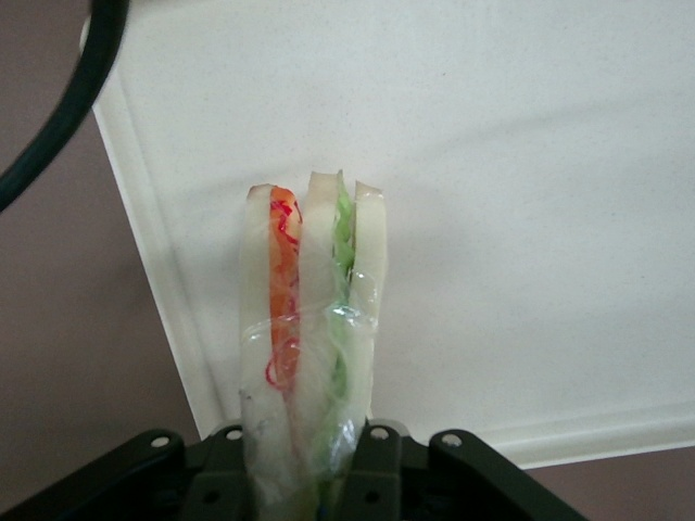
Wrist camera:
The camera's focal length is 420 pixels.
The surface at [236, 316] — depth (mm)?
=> 221
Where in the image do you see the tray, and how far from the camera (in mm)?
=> [489, 163], 198 mm
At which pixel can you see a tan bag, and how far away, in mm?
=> No tan bag in view
